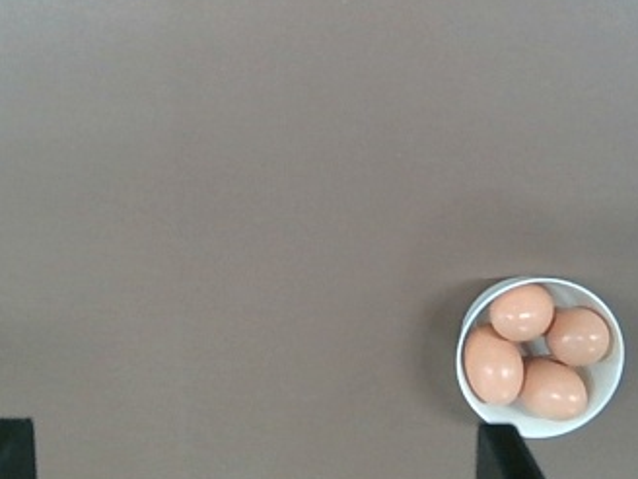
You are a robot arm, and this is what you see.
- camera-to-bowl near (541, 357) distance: 56.1 cm
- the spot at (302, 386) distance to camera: 59.4 cm
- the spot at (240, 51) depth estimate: 53.4 cm
